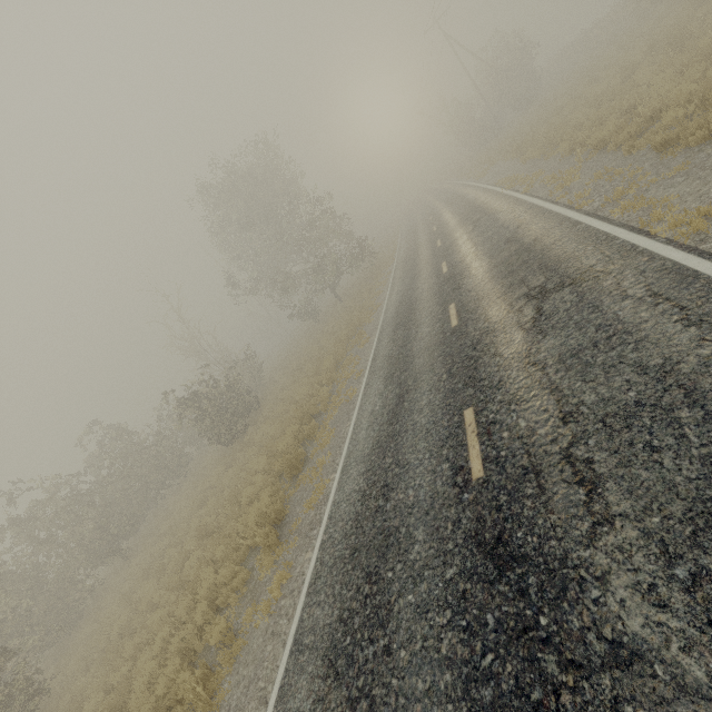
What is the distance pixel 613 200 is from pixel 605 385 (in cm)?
618

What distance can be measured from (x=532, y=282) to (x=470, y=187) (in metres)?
20.4

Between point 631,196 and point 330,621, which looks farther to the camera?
point 631,196

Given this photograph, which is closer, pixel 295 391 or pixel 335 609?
pixel 335 609

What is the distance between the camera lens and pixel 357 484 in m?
7.12

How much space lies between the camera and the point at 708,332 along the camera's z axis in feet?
12.9

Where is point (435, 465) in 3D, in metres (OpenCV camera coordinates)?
(1.26, 1.73, 5.62)

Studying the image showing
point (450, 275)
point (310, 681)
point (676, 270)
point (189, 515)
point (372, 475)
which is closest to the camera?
point (310, 681)

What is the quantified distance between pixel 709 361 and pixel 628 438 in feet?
3.81

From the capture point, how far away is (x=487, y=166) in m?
26.6

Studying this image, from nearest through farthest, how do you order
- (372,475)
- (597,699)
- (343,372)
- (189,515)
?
(597,699), (372,475), (343,372), (189,515)

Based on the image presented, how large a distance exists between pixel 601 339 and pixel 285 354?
32870mm

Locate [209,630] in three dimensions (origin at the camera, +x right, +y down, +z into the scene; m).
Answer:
(-2.99, 5.60, 7.27)

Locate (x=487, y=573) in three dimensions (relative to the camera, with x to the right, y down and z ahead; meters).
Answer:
(1.37, 2.26, 3.71)

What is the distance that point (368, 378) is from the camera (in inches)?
451

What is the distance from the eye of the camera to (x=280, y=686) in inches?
192

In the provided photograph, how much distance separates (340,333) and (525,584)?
56.6ft

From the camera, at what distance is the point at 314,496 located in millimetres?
8406

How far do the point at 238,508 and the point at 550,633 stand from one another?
36.6 ft

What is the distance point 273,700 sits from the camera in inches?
189

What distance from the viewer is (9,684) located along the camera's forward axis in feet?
34.1

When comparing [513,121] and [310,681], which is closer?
[310,681]

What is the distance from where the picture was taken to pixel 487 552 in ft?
12.7
